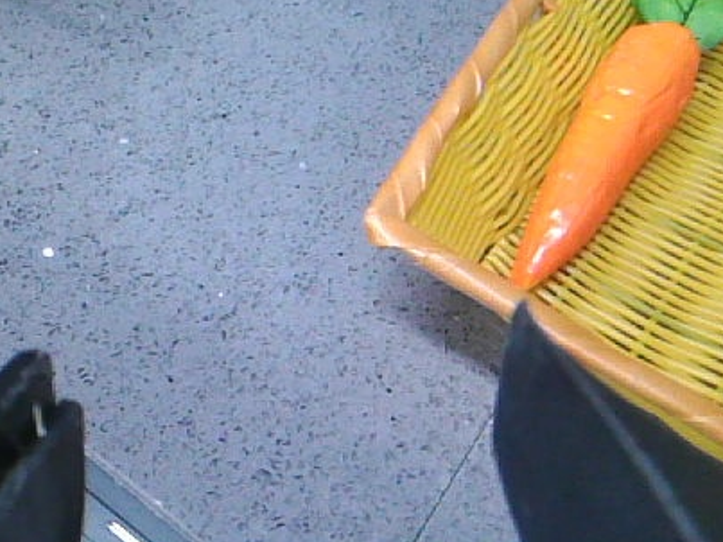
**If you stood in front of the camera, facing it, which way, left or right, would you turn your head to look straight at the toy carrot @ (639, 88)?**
left

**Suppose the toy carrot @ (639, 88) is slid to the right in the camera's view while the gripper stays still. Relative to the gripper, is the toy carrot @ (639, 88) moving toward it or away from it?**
away from it

